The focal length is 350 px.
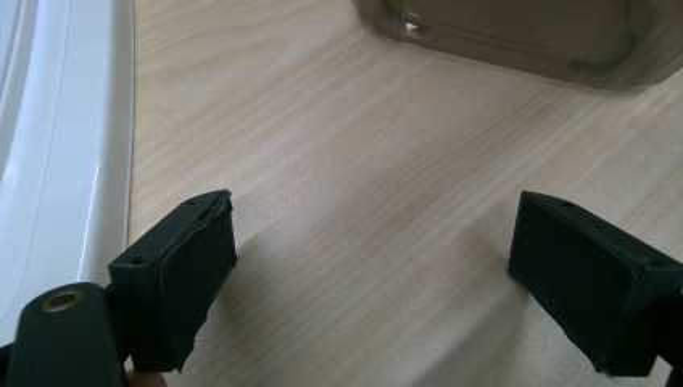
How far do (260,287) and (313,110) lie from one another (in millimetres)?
65

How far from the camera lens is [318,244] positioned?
105mm

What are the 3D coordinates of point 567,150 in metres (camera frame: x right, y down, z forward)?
(0.079, -0.015, 0.121)

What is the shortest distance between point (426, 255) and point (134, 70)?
0.132 meters

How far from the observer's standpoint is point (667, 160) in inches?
4.66

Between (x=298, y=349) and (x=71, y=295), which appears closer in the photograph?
(x=71, y=295)

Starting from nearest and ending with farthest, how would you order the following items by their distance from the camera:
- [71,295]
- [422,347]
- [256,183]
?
[71,295]
[422,347]
[256,183]

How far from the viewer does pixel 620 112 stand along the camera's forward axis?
128 millimetres

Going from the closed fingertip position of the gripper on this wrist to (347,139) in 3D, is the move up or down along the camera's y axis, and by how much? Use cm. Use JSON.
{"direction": "up", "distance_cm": 2.6}

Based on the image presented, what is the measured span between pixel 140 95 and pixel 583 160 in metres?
0.162

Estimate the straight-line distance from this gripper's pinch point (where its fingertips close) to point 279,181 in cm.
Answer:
3.2

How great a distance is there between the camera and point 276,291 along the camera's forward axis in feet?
0.326

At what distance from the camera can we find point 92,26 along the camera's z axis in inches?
5.94

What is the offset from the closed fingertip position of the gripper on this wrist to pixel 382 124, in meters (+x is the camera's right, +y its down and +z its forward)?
(0.005, -0.032, 0.012)

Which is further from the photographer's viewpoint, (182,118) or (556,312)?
(182,118)

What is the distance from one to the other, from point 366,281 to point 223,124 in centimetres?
7.5

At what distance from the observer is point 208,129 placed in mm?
125

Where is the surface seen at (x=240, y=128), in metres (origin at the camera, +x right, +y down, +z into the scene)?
(-0.036, -0.023, 0.125)

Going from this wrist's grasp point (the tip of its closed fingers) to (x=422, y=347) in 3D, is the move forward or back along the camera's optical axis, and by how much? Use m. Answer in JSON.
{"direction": "back", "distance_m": 0.021}

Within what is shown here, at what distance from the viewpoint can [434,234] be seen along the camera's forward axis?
107 millimetres

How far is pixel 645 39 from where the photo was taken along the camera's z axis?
14.3cm

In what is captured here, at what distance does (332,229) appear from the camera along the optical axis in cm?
10.8

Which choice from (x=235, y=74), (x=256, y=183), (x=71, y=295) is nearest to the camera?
(x=71, y=295)

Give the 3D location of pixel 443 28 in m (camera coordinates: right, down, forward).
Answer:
(0.043, -0.070, 0.147)

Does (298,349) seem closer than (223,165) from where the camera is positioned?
Yes

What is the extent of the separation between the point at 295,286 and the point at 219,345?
2.5cm

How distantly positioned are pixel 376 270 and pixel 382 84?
0.237ft
